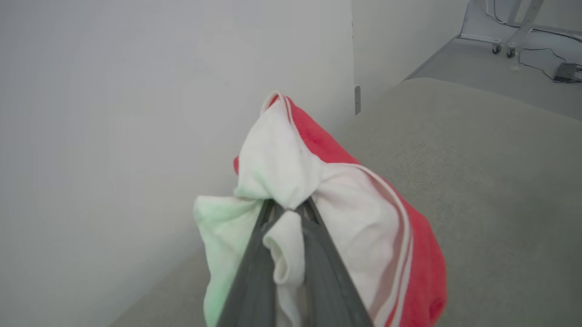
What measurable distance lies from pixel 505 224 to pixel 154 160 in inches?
23.92

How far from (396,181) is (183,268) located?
1.445 ft

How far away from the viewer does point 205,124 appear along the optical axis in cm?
44.2

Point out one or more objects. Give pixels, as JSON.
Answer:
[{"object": "garment", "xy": [281, 163]}]

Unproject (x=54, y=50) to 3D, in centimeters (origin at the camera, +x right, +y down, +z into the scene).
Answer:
(-30.6, -14.2, 27.1)

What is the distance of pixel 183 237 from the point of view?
55.2 centimetres

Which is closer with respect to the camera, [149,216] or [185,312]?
[185,312]

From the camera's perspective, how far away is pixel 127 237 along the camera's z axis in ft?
1.531

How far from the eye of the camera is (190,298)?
1.241 ft

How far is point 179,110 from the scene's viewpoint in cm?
40.0

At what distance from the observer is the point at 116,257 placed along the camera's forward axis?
475mm

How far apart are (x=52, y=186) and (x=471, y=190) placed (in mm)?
702

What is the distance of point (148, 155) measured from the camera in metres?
0.409

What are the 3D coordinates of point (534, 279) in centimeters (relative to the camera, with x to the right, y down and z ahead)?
(33.5, 16.6, 28.5)

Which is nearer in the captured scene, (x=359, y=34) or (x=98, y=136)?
(x=98, y=136)

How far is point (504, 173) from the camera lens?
0.393 meters

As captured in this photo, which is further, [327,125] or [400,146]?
[327,125]

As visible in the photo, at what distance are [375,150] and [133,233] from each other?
55.7 centimetres
